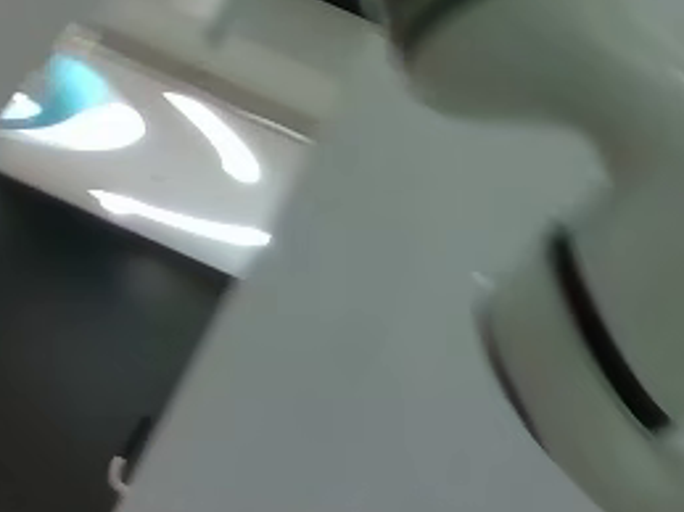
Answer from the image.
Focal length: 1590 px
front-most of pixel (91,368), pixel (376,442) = pixel (376,442)
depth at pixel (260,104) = 4.70 metres
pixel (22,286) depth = 5.63 metres
